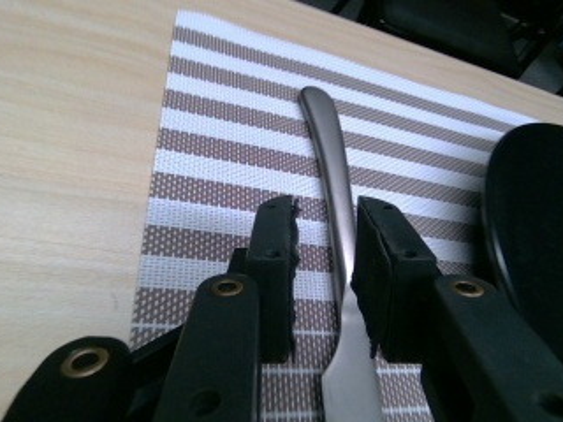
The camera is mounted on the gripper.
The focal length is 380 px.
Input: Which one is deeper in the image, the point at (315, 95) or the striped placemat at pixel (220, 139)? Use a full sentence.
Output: Seen from the camera, of the striped placemat at pixel (220, 139) and the point at (315, 95) the further one is the point at (315, 95).
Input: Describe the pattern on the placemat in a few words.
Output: Brown and white stripes
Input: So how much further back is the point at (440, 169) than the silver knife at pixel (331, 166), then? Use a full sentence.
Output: Along the optical axis, the point at (440, 169) is offset behind the silver knife at pixel (331, 166) by 3.7 centimetres.
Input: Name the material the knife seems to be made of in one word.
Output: Metal
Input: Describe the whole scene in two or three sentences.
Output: A silver knife lies on a brown and white striped placemat on a light wood-look table. Two black gripper fingers reach in from the bottom of the view, on either side of the knife. A round black dish is partly visible at the right edge.
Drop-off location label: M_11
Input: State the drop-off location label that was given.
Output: The drop-off location label is M_11.
